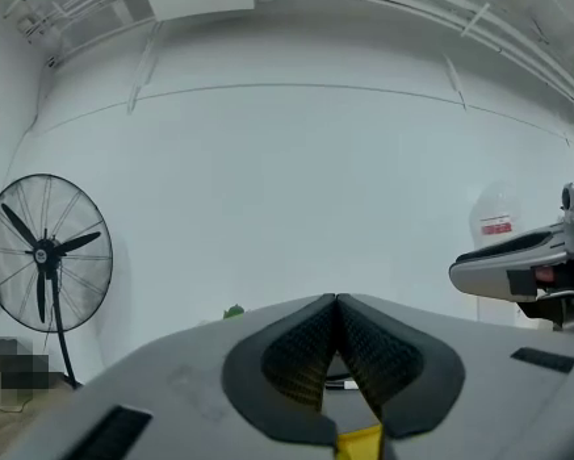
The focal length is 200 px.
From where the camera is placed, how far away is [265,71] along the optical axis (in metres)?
1.072

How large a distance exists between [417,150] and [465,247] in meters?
0.689

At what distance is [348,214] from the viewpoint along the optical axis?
0.965 m

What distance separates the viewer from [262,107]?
1044 mm

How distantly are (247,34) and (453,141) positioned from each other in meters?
1.770

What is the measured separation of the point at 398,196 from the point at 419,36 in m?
1.792

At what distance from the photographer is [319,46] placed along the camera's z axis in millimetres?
1081

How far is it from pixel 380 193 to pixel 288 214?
50.3 cm

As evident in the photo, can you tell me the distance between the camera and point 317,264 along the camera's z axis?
95.5 cm

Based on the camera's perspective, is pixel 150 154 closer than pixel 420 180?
No

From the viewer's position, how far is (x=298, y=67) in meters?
1.066

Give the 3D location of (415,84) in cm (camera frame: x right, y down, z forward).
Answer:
(92.0, -107.3, 101.8)

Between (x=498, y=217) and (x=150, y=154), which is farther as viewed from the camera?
(x=150, y=154)

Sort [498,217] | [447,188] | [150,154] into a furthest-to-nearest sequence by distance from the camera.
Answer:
[150,154]
[447,188]
[498,217]

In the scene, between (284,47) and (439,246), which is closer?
(439,246)

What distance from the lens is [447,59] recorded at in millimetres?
1005

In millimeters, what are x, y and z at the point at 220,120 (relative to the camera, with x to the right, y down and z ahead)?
(-413, -618, 1049)

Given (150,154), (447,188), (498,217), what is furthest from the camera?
(150,154)

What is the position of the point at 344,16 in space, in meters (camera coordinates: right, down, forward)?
(0.415, -1.910, 1.117)

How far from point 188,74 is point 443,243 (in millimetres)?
1992

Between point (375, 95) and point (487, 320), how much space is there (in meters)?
1.621

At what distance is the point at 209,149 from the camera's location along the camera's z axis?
1.032 meters

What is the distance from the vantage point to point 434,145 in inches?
38.24
